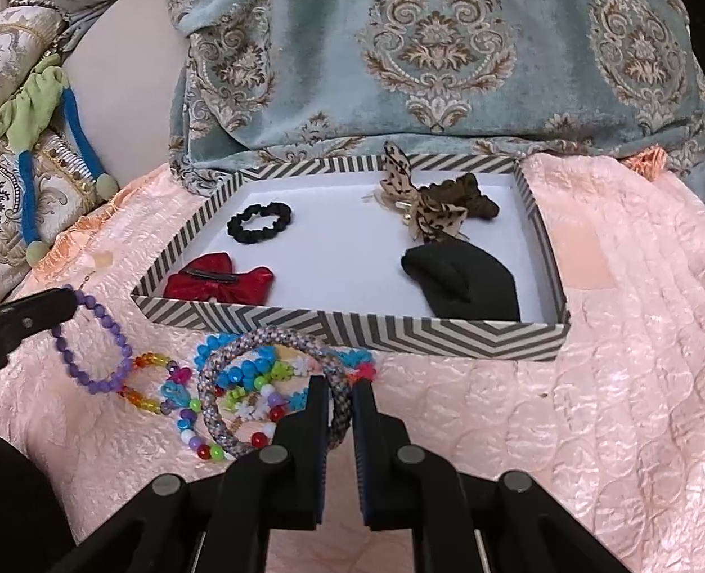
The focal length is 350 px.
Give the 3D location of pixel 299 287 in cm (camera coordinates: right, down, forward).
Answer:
(-4.2, 0.1, 27.5)

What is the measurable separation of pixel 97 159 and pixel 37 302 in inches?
33.70

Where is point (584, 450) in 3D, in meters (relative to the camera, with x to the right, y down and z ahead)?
(0.124, 0.084, 0.137)

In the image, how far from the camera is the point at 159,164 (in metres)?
0.680

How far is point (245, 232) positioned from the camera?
335 millimetres

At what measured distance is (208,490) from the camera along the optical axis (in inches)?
2.53

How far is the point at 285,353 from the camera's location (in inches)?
8.99

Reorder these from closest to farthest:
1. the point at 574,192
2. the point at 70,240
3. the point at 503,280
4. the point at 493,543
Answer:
the point at 493,543
the point at 503,280
the point at 574,192
the point at 70,240

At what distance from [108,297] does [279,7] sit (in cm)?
44.7

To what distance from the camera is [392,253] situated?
0.287 metres

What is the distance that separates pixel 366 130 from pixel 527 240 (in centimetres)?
26.6

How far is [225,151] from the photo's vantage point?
52.2 centimetres

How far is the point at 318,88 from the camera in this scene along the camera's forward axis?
0.436 m

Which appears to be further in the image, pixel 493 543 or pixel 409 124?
pixel 409 124

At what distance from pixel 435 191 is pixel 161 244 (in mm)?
322

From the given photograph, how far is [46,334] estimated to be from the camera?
0.263 m

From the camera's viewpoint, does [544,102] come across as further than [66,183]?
No

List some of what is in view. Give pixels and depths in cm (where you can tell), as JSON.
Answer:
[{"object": "purple bead bracelet", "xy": [94, 347]}, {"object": "striped box", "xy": [350, 333], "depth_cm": 21.0}, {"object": "braided grey-pink bangle", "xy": [237, 370]}]
